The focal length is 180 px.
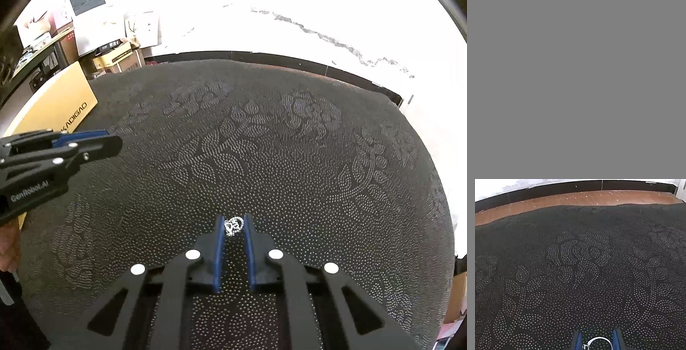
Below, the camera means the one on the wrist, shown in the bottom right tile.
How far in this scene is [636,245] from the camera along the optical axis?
26.0cm

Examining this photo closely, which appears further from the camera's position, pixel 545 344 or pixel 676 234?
pixel 676 234

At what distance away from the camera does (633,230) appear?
28.8cm

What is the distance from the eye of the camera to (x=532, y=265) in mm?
229

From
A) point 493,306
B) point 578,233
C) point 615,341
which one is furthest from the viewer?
point 578,233

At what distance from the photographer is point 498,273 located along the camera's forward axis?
0.220 m

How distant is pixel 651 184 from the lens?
152.1cm

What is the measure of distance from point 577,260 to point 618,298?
0.076 metres

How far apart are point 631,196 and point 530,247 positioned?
1419 mm

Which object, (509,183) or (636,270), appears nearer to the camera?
(636,270)

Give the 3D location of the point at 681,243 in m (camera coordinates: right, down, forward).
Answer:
(0.173, -0.041, 0.272)

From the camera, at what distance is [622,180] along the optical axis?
1454mm

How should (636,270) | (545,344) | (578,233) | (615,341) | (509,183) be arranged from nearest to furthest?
(615,341) < (545,344) < (636,270) < (578,233) < (509,183)

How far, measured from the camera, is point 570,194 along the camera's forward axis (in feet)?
4.649

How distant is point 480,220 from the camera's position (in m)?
1.206

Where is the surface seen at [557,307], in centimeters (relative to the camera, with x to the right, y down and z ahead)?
(-2.5, 4.5, 18.5)

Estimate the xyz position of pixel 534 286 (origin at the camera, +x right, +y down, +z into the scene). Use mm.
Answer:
(-54, 25, 206)

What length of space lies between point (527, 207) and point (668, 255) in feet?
4.068

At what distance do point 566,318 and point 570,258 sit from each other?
87mm

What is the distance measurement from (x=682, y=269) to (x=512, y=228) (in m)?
0.282

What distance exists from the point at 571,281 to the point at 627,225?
0.156 m

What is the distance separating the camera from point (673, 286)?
0.672 feet
